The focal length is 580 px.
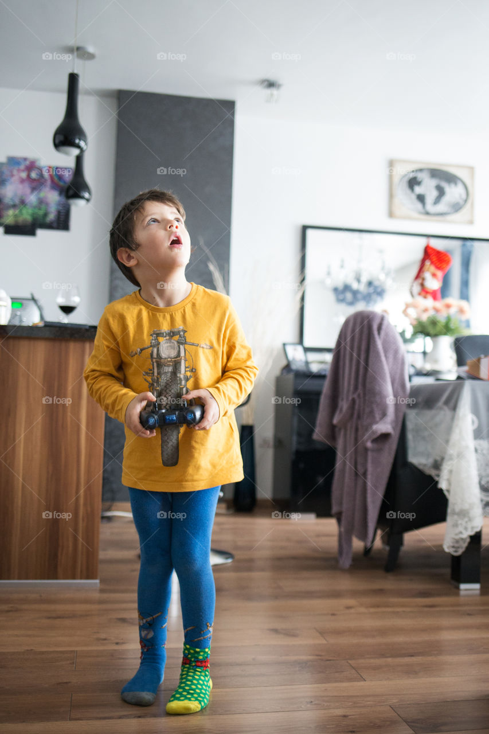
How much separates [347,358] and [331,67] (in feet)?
6.17

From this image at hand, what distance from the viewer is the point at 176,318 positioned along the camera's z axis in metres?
1.19

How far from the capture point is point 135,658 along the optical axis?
4.52ft

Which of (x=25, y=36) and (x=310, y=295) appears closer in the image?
(x=25, y=36)

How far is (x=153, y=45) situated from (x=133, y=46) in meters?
0.11

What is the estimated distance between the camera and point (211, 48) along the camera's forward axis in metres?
3.07

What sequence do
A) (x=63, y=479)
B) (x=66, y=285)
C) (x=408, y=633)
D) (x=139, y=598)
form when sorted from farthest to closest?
(x=66, y=285) > (x=63, y=479) > (x=408, y=633) > (x=139, y=598)

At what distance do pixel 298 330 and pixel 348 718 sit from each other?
2.86m

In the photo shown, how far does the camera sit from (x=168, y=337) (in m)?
1.15

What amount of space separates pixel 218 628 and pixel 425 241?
10.3 ft

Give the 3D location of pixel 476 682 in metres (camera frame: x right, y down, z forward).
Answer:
(0.51, 0.70, 1.29)

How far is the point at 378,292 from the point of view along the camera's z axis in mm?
3883

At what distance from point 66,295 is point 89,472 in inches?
34.3

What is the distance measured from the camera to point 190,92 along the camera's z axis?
3.56 meters

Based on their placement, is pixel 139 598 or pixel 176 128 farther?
pixel 176 128

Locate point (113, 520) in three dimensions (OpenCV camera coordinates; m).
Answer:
(-0.69, 0.80, 3.05)

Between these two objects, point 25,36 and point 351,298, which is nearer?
point 25,36

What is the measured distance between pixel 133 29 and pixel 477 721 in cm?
315

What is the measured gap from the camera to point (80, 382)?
1.89 metres

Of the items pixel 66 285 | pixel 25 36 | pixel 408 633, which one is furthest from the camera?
pixel 66 285

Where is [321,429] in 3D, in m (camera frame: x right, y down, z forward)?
(0.31, 0.25, 2.36)

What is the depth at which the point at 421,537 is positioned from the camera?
283 centimetres

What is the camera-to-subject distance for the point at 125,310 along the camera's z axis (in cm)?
120
